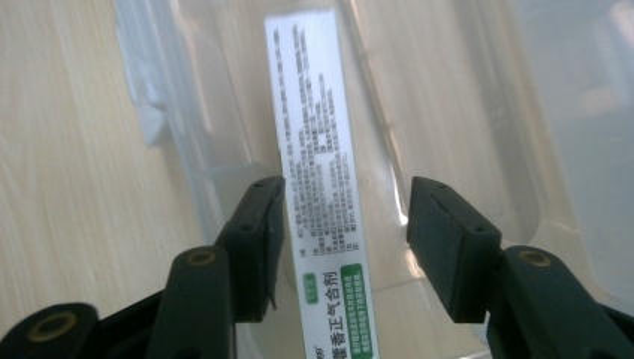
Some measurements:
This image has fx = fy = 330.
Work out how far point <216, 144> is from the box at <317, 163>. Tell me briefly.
Around 12.2 cm.
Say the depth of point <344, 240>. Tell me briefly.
The depth is 11.8 cm.
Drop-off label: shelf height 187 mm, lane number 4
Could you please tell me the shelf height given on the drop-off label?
The shelf height given is 187 mm.
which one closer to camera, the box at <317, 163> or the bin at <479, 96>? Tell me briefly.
The box, by the look of it.
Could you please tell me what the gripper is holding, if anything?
It doesn't appear to be gripping anything.
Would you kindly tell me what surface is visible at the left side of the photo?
It is a light surface with a wood-grain look.
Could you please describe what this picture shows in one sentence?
A black two-fingered gripper is positioned over a clear plastic container, with a long, narrow white box with green panels and Chinese text between its open fingers.
